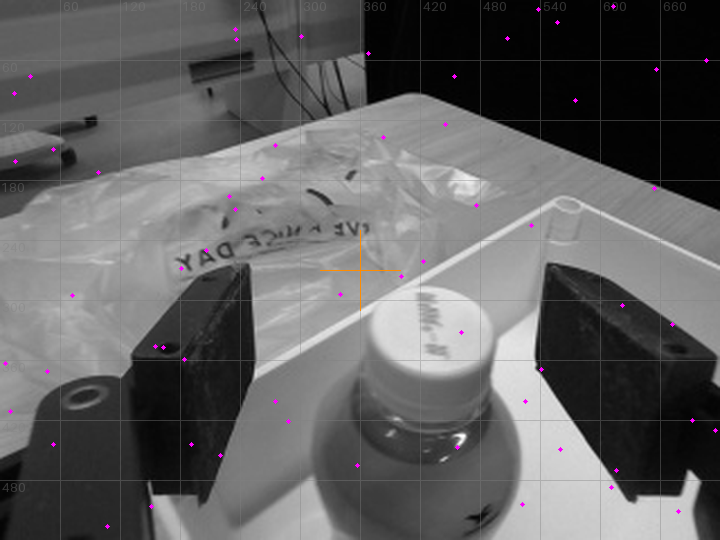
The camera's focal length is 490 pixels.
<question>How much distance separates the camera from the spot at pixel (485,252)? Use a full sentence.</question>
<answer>The spot at pixel (485,252) appears at a camera distance of 11.2 inches.</answer>
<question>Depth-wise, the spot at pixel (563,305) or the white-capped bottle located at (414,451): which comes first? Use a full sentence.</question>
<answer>Of the spot at pixel (563,305) and the white-capped bottle located at (414,451), the one in front from the camera's view is the spot at pixel (563,305).</answer>
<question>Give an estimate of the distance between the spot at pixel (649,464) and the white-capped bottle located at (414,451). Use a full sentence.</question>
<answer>Between the spot at pixel (649,464) and the white-capped bottle located at (414,451), the distance is 2.1 inches.</answer>
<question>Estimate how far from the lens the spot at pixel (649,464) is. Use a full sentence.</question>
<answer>The distance from the camera to the spot at pixel (649,464) is 2.9 inches.</answer>
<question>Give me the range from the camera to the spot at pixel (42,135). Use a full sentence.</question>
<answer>The camera sees the spot at pixel (42,135) at a depth of 64.5 inches.</answer>
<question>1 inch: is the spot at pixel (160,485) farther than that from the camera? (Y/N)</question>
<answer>Y</answer>
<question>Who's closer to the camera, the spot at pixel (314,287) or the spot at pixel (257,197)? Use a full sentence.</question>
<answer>Of the spot at pixel (314,287) and the spot at pixel (257,197), the lower depth value goes to the spot at pixel (314,287).</answer>
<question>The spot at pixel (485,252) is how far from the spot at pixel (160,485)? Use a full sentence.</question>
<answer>The vector from the spot at pixel (160,485) to the spot at pixel (485,252) has a length of 9.5 inches.</answer>
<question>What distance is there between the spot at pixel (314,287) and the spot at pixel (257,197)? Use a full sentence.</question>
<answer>From the spot at pixel (314,287) to the spot at pixel (257,197) it is 6.7 inches.</answer>
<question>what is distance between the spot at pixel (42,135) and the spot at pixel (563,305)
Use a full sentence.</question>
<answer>The distance from the spot at pixel (42,135) to the spot at pixel (563,305) is 77.7 inches.</answer>
